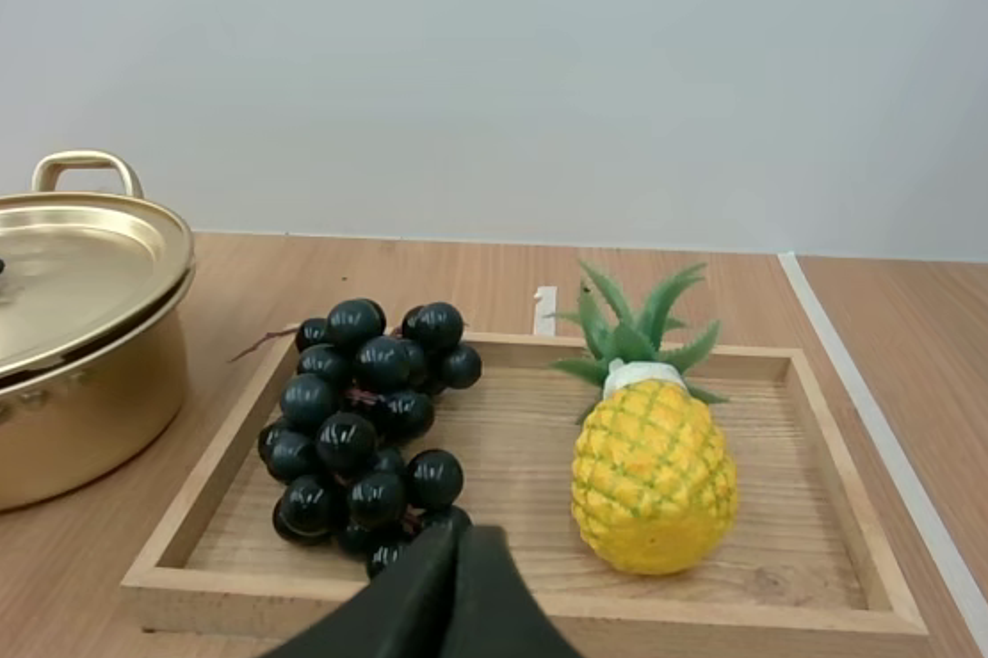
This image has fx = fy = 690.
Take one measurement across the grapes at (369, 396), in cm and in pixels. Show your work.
Real span ≈ 10.0 cm
Edge pixels: (356, 559), (377, 306)
Span in the image = √((377 − 356)² + (559 − 306)²) = 254 px
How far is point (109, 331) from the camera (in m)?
0.256
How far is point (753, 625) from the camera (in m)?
0.220
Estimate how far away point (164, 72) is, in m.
0.430
